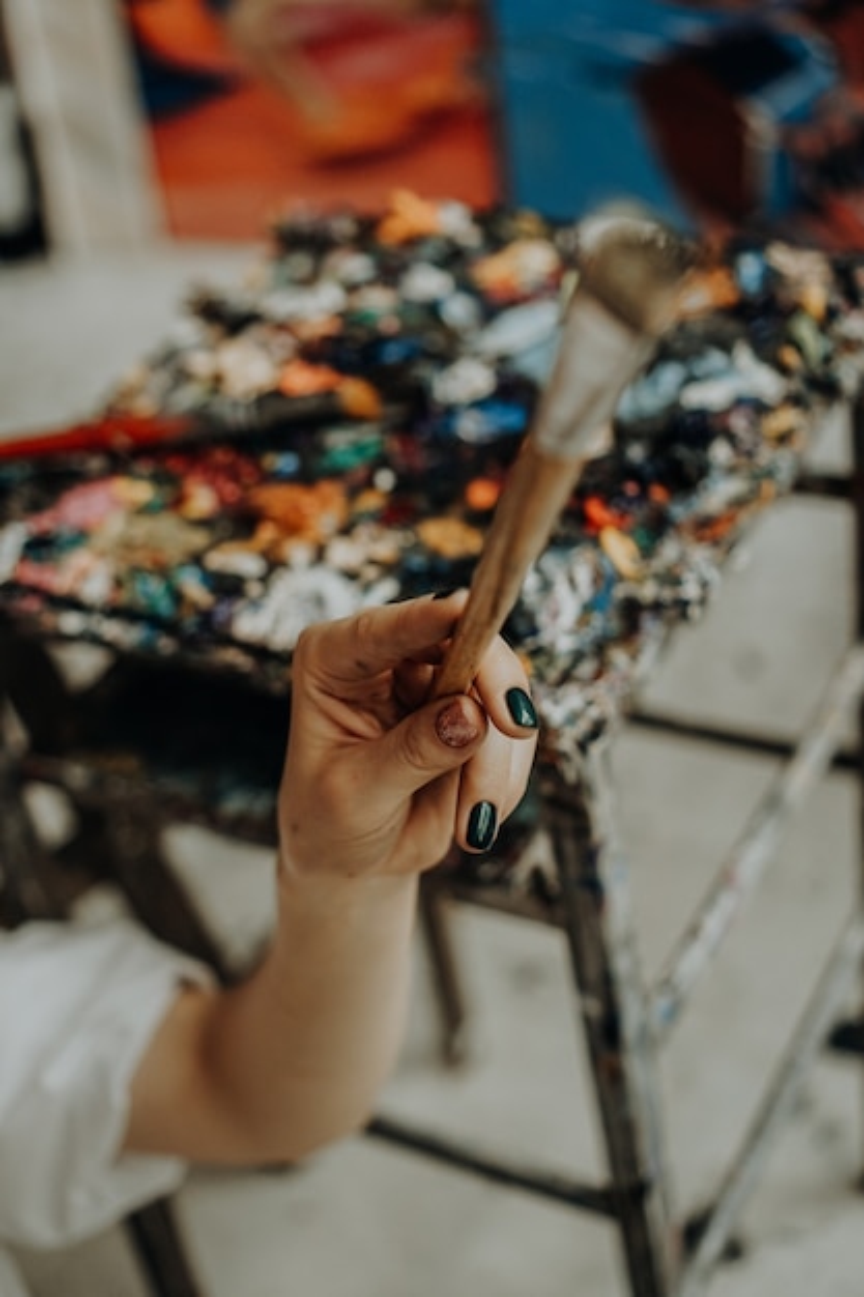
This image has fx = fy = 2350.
**Question:** Give the depth of the wooden brush handle at (506, 558) relative to the camera.
**Answer:** 0.624 metres

**Question:** The wooden brush handle at (506, 558) width?
**Answer:** 0.013 metres

